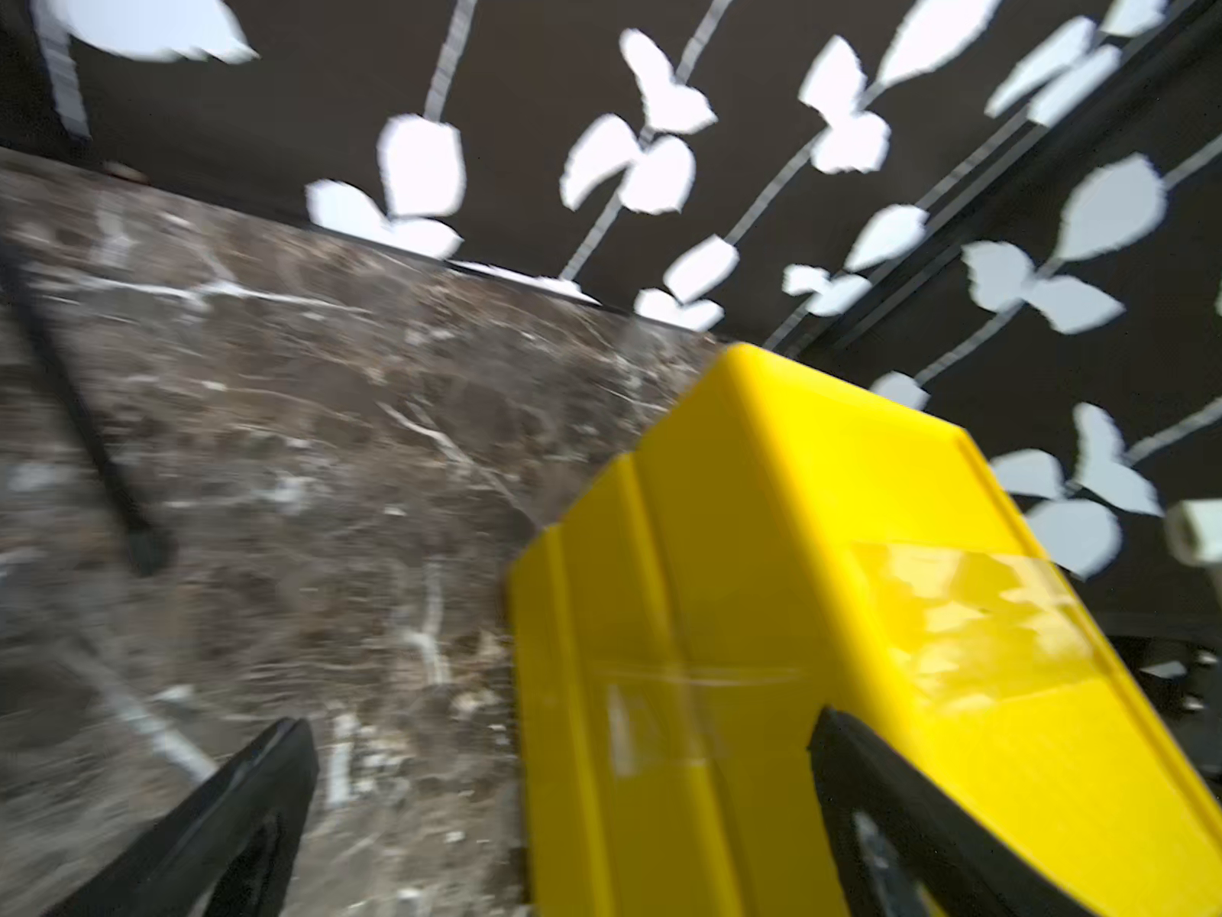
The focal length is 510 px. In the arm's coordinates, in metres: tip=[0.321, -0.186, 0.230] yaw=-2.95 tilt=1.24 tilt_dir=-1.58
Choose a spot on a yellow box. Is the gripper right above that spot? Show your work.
Yellow box: at (800, 558)
Where the gripper would land: (330, 849)
Offset right in the picture ≈ 0.089 m
Offset up in the picture ≈ 0.057 m
Picture right, in the arm's axes = (cos(yaw), sin(yaw)) = (cos(-2.95), sin(-2.95)) = (-0.982, -0.190)
Picture up, in the arm's axes = (-sin(yaw), cos(yaw)) = (0.190, -0.982)
Move = offset right * picture right + offset up * picture up = 0.089 * (-0.982, -0.190) + 0.057 * (0.190, -0.982) = (-0.077, -0.073) m
Target = tip + move = (0.321, -0.186) + (-0.077, -0.073) = (0.244, -0.259) m
Length of the move = sqrt((-0.077)^2 + (-0.073)^2) = 0.106 m
Lined up (within 0.02 m)? 0.106 >= 0.02, so no
